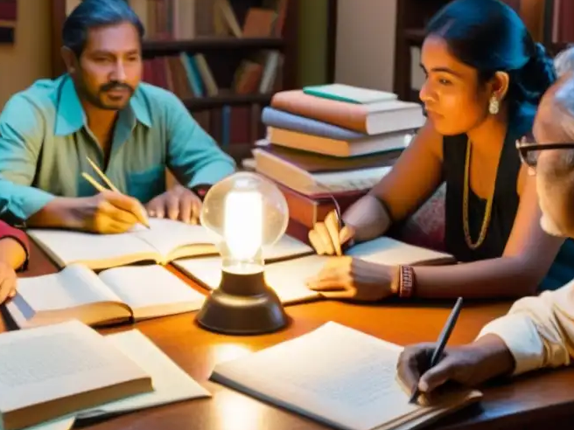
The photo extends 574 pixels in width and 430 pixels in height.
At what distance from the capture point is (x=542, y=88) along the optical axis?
207 cm

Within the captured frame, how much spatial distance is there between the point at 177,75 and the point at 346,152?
266 cm

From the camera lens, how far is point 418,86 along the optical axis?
4287mm

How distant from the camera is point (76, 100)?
8.48 feet

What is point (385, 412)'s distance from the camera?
51.2 inches

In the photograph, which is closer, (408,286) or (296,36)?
(408,286)

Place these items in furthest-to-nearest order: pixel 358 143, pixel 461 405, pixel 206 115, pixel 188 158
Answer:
1. pixel 206 115
2. pixel 188 158
3. pixel 358 143
4. pixel 461 405

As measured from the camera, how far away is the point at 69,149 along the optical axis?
8.46ft

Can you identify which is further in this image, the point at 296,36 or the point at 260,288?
the point at 296,36

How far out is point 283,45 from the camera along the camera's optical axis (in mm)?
4878

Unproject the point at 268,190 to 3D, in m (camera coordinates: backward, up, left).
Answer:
(-1.72, 0.04, 0.03)

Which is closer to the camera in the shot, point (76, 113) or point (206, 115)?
point (76, 113)

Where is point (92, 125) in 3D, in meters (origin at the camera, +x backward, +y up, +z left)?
(-2.61, 0.23, 0.50)

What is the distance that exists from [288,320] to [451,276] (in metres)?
0.32

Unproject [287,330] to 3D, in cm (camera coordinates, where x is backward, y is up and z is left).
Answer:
(-164, -19, 0)

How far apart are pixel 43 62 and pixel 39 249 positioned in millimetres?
2789

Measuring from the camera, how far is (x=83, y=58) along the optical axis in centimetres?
253

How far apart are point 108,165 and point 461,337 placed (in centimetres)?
130

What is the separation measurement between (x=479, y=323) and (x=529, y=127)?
0.51 meters

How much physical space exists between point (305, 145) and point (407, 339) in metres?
0.76

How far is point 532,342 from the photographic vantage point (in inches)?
58.3

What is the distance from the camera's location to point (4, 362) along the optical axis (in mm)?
1366

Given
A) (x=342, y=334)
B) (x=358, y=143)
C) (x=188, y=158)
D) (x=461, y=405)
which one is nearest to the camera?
(x=461, y=405)
